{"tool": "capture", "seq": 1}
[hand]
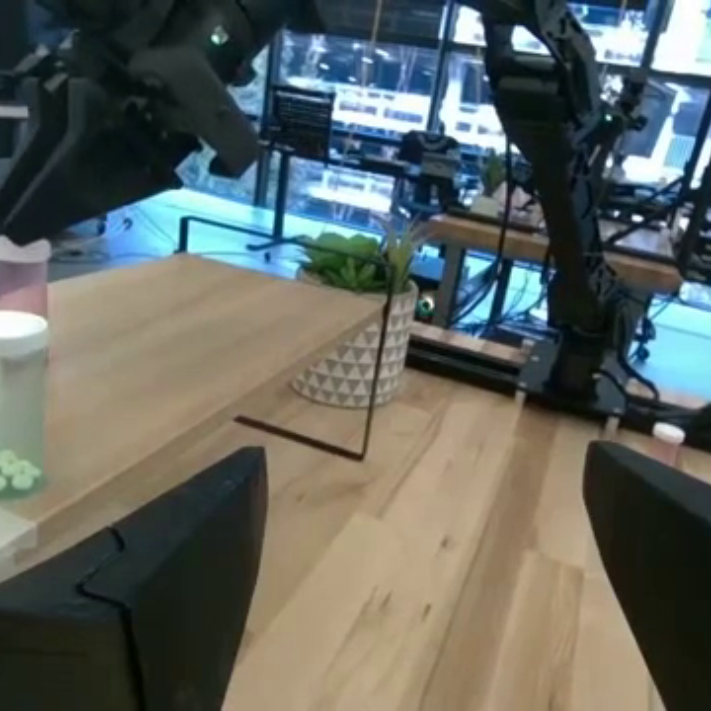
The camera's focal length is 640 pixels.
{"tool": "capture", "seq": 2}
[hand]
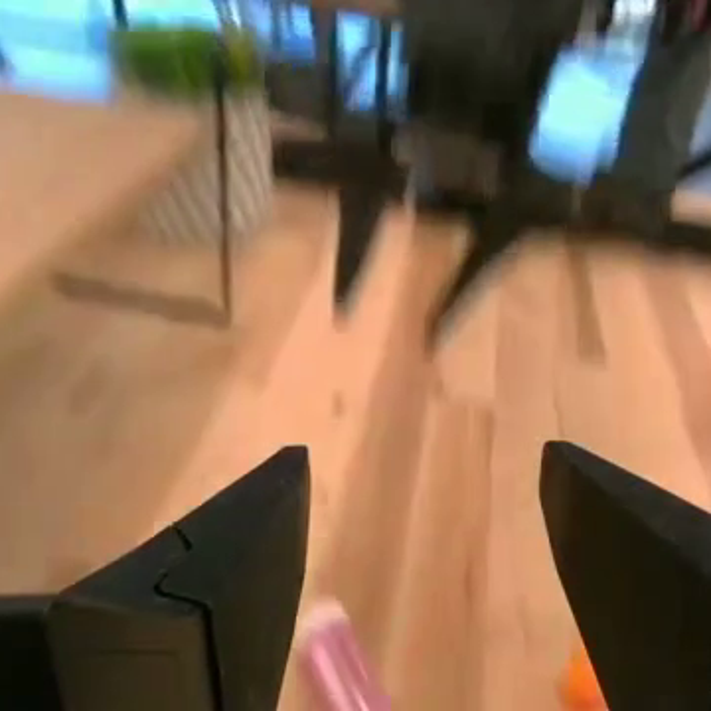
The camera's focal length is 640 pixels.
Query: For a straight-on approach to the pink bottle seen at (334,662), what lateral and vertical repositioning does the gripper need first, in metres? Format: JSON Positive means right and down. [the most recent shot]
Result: {"right_m": -0.025, "down_m": 0.170}
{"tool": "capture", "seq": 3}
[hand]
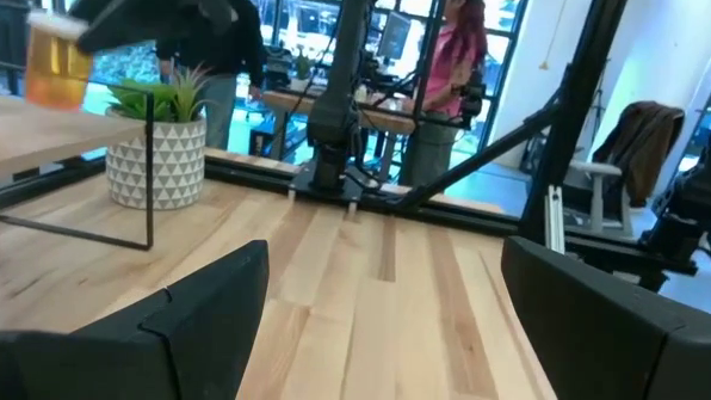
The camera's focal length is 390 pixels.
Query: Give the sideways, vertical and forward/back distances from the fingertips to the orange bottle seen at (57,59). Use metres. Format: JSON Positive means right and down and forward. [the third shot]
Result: {"right_m": -0.230, "down_m": -0.049, "forward_m": 0.204}
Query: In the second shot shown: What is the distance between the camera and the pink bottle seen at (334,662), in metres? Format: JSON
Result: {"value_m": 0.286}
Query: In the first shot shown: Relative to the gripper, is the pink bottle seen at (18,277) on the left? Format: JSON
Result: {"value": true}
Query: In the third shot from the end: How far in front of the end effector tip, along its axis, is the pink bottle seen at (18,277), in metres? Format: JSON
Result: {"value_m": 0.201}
